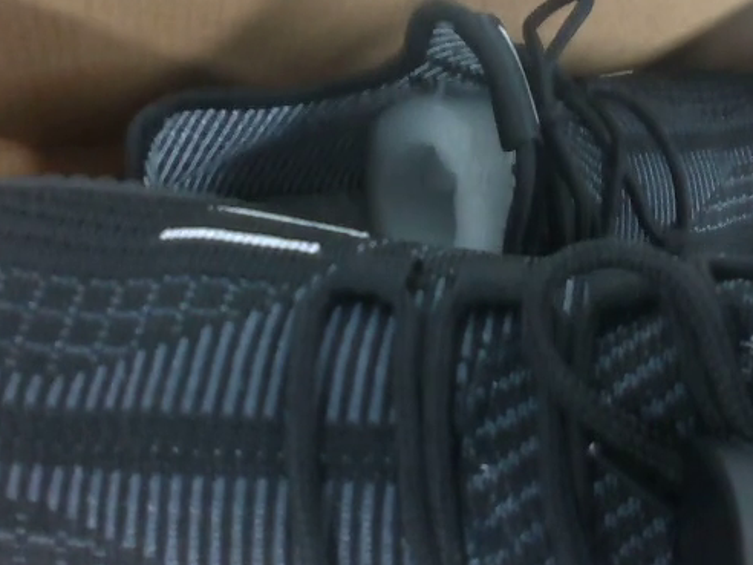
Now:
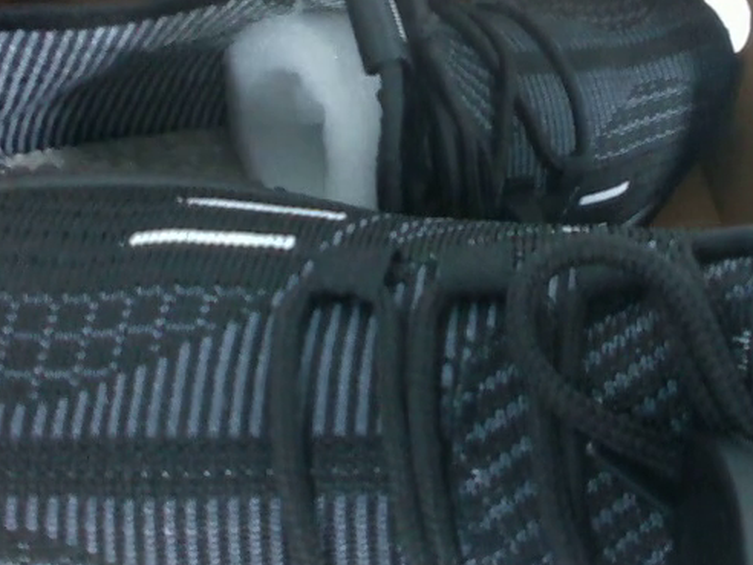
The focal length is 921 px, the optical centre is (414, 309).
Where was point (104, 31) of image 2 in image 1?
[278, 110]
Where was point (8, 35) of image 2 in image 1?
[200, 109]
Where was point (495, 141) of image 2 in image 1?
[604, 212]
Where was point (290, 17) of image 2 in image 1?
[431, 100]
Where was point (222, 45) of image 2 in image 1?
[369, 122]
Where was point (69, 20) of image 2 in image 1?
[250, 98]
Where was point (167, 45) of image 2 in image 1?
[325, 122]
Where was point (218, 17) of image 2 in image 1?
[370, 99]
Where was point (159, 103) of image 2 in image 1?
[311, 168]
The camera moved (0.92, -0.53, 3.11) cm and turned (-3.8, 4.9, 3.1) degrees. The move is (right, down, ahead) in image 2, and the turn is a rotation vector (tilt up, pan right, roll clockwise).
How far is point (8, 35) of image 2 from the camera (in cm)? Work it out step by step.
In image 1: (200, 109)
Lens distortion: small
Corrected for the turn = (200, 109) rotated by (3.8, -4.9, -3.1) degrees = (98, 53)
Parallax in x = 98 - 8 = 90 px
Pixels from centre = 98 - 414 = -316 px
Depth = (focal length · move right - pixels from centre · move ahead) / parallax = (921 · 0.92 - (-316) · 3.11) / 90 = (847.32 - (-982.76)) / 90 = 1830.08 / 90 = 20.3 cm
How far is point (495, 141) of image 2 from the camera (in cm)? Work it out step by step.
In image 1: (604, 212)
Lens distortion: small
Corrected for the turn = (604, 212) rotated by (3.8, -4.9, -3.1) degrees = (517, 143)
Parallax in x = 517 - 495 = 22 px
Pixels from centre = 517 - 414 = 103 px
Depth = (focal length · move right - pixels from centre · move ahead) / parallax = (921 · 0.92 - 103 · 3.11) / 22 = (847.32 - 320.33) / 22 = 526.99 / 22 = 24.0 cm
